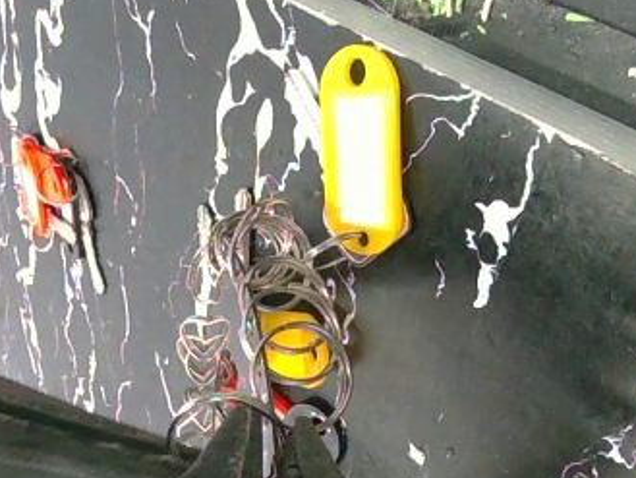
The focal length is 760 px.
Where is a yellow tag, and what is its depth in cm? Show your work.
Pixel: (362, 167)
Opposite edges: (355, 45), (368, 254)
Size in pixels = sqrt((368 - 355)^2 + (254 - 45)^2) = 209 px
Physical size: about 4.8 cm
Depth = focal length * physical size / size in pixels = 760 * 4.8 / 209 = 17.5 cm
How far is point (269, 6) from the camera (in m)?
0.193
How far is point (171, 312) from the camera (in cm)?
29.2
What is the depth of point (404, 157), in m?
0.176
